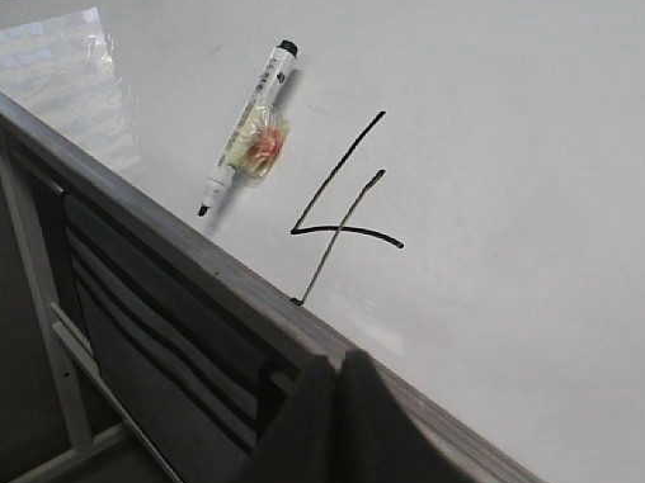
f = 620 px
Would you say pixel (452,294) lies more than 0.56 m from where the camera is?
No

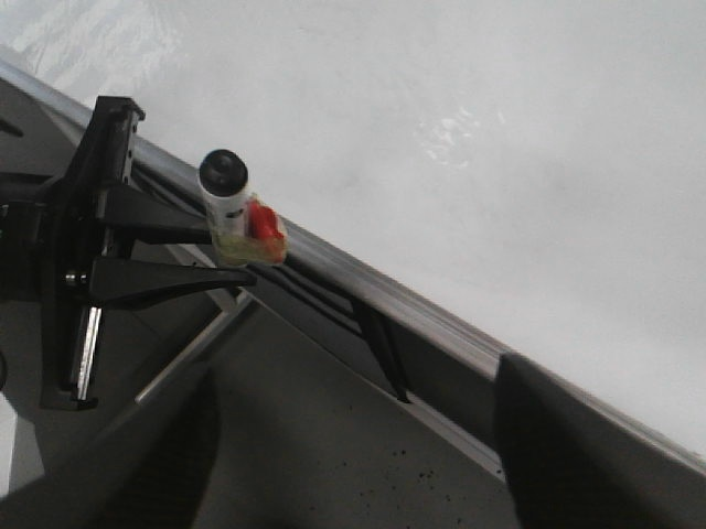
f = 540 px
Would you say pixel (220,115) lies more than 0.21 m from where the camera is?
Yes

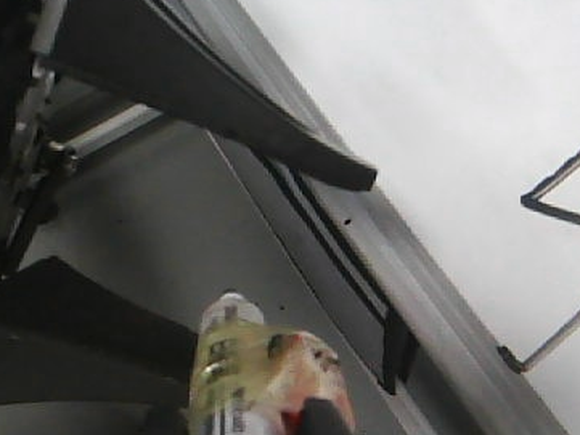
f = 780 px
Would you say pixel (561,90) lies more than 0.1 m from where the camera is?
Yes

